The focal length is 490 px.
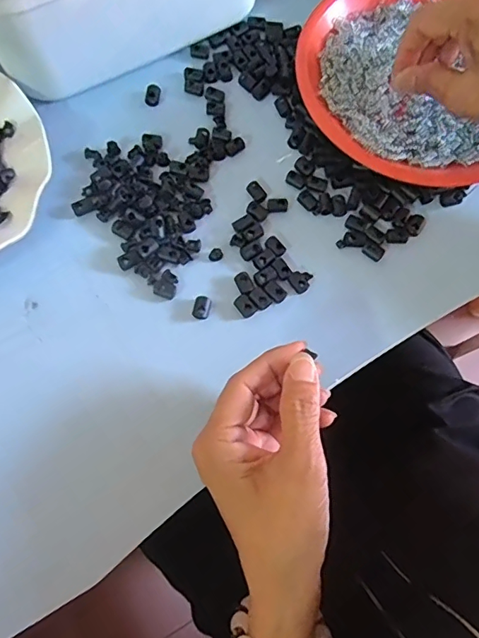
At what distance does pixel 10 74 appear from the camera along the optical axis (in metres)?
0.355

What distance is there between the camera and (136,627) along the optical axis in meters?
0.908

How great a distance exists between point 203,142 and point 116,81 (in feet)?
0.296

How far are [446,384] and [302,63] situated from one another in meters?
0.350

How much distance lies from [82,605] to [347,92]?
0.939 meters

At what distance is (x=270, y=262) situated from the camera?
35.1 cm

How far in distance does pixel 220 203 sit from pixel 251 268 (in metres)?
0.056

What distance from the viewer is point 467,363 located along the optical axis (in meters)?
0.985

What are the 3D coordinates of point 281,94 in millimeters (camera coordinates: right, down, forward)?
(33, -179, 392)

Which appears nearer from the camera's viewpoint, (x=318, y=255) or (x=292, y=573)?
(x=292, y=573)

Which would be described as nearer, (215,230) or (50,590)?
(50,590)

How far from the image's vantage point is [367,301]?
0.352 metres

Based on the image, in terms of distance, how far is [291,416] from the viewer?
0.854 ft

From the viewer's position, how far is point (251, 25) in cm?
40.8

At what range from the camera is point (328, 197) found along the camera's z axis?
0.367 metres

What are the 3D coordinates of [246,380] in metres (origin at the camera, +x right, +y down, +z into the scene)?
(0.004, 0.035, 0.277)

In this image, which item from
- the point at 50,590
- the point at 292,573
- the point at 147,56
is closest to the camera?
the point at 292,573

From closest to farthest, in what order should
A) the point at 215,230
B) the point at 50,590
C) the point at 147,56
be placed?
the point at 50,590 < the point at 215,230 < the point at 147,56

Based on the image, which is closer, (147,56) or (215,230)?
(215,230)

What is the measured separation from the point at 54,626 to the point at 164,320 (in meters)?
0.793

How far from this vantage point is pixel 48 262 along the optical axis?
345 millimetres

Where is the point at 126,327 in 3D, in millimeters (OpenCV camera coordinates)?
(-77, 6, 337)

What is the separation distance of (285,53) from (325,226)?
153 millimetres
